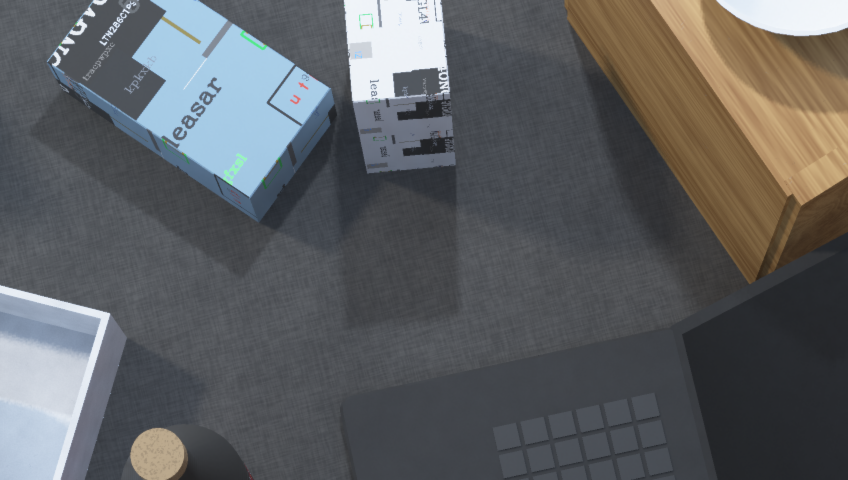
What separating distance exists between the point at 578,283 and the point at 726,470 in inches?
6.58

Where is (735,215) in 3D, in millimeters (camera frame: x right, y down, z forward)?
(203, -16, 1670)

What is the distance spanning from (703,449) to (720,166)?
201 millimetres

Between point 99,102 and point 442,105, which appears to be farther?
point 99,102

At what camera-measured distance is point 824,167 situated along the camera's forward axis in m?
1.521

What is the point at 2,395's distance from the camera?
1744mm

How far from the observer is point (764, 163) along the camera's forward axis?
1.524 meters

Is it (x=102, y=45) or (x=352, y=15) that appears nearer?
(x=352, y=15)

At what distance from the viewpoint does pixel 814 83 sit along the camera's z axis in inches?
60.43

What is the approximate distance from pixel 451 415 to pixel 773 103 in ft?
1.094

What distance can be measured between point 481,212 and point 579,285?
8.5 cm

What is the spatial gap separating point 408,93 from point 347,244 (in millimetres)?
181

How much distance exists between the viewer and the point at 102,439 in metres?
1.737

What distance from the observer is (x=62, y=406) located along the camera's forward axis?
174.0cm

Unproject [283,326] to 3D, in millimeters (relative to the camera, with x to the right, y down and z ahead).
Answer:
(-96, 59, 1752)

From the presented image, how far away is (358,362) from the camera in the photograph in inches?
68.65

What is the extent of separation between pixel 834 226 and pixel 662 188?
0.152m

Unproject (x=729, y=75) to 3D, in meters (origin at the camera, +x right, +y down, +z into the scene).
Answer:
(0.183, -0.099, 1.538)

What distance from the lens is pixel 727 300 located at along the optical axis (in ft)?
5.498

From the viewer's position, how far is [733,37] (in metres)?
1.544

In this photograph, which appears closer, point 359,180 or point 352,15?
point 352,15
